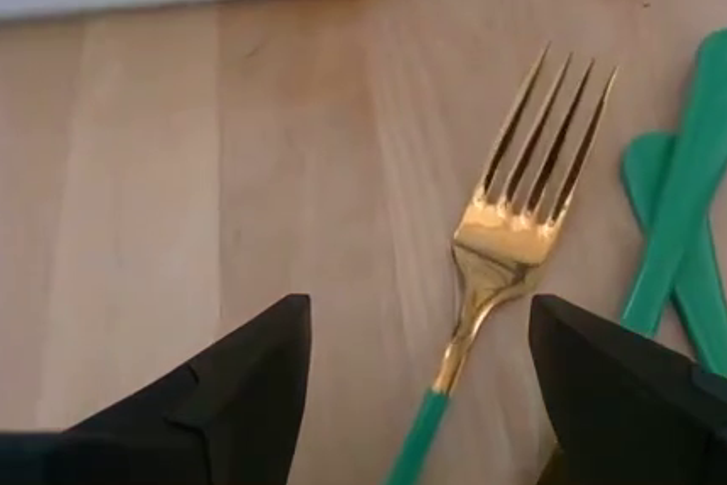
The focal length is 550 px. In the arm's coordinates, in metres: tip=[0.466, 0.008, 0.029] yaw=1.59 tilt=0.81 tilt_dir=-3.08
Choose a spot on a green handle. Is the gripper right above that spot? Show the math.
Green handle: at (414, 451)
Where the gripper would land: (427, 355)
Gap right in the picture ≈ -0.004 m
Gap up in the picture ≈ -0.023 m
Picture right, in the arm's axes = (cos(yaw), sin(yaw)) = (cos(1.59), sin(1.59)) = (-0.019, 1.000)
Picture up, in the arm's axes = (-sin(yaw), cos(yaw)) = (-1.000, -0.019)
Move = gap right × picture right + gap up × picture up = -0.004 × (-0.019, 1.000) + (-0.023) × (-1.000, -0.019) = (0.023, -0.004) m
New position = tip + move = (0.466, 0.008) + (0.023, -0.004) = (0.489, 0.004) m
Length of the move = √(0.023² + (-0.004)²) = 0.023 m
Lined up (within 0.02 m)? 0.023 ≥ 0.02, so no
